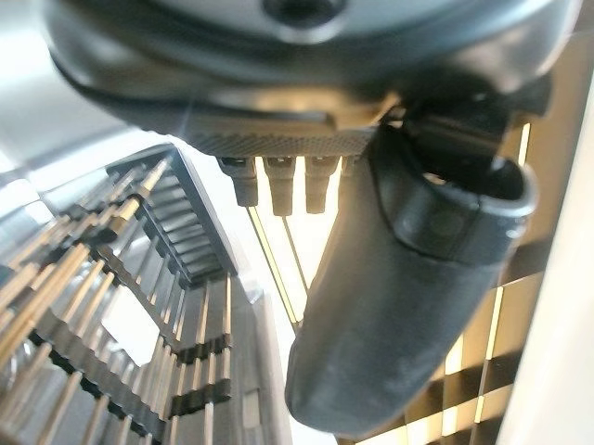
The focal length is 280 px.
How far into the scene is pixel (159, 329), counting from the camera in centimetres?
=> 30.9 cm
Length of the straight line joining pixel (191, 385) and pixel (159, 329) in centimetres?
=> 6.9 cm
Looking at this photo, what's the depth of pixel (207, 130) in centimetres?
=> 6.6 cm
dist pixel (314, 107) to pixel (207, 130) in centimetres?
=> 2.7 cm
